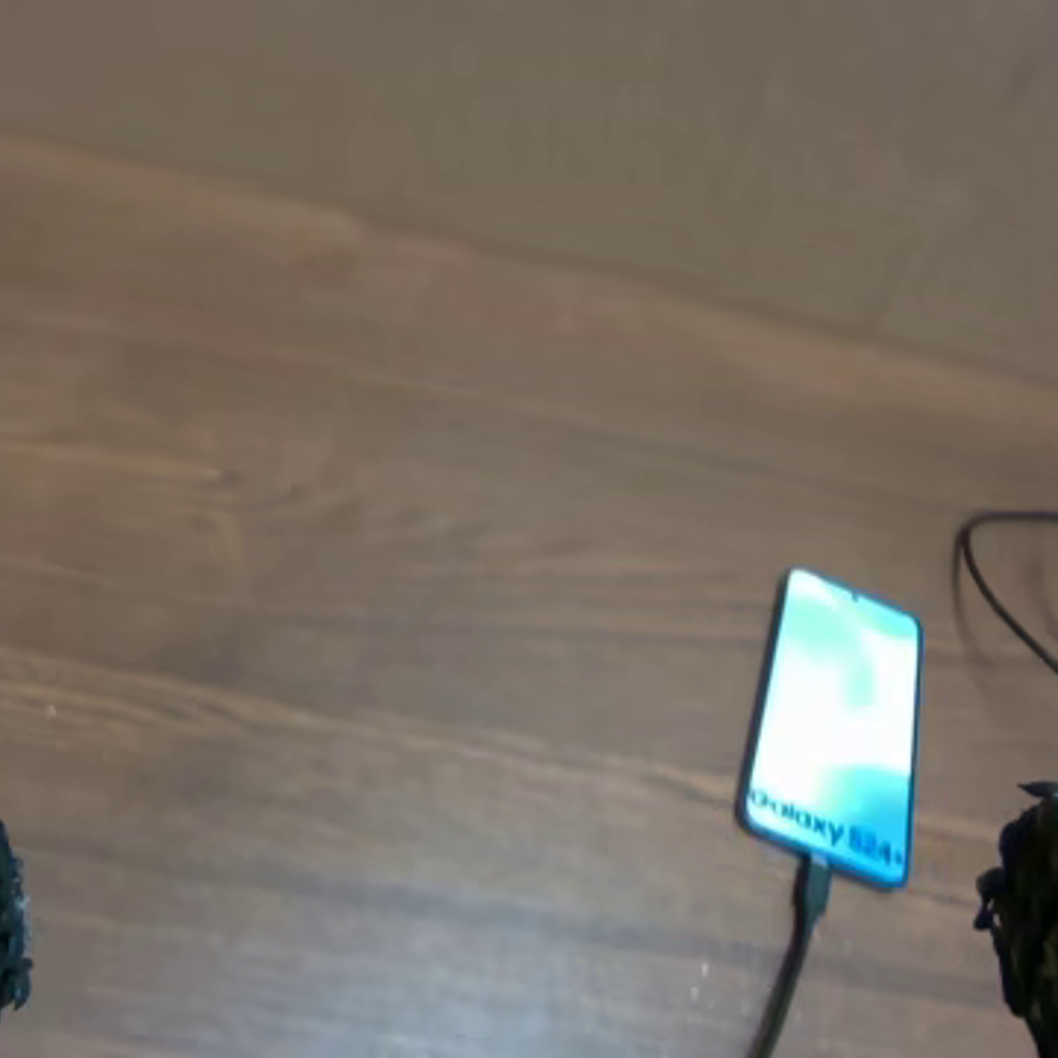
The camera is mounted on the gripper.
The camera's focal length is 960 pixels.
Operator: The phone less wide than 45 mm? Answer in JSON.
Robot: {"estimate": false}
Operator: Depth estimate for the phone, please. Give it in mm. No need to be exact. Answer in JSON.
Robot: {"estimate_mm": 427}
